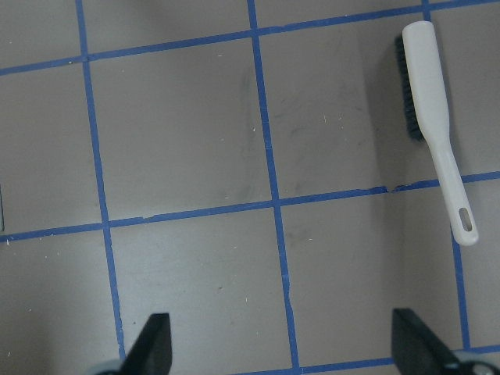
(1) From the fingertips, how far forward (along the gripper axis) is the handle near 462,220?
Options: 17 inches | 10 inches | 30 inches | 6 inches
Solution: 10 inches
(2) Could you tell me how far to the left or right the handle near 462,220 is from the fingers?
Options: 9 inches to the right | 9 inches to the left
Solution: 9 inches to the right
